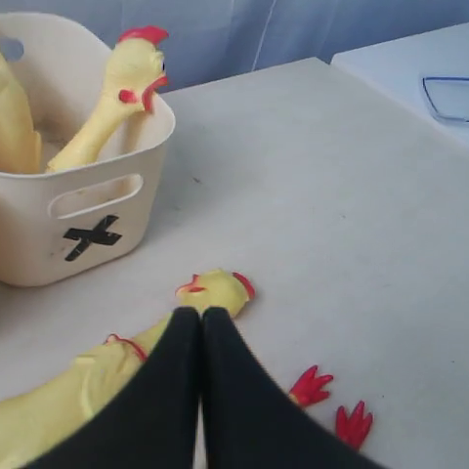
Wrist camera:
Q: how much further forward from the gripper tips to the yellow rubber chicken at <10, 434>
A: About 0.098 metres along the axis.
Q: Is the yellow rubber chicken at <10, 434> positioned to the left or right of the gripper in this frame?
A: Should be left.
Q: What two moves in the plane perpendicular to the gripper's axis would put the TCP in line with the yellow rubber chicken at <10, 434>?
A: Go 0.100 metres left and 0.128 metres down.
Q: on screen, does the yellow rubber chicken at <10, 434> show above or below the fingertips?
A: The yellow rubber chicken at <10, 434> appears below the fingertips in the image.
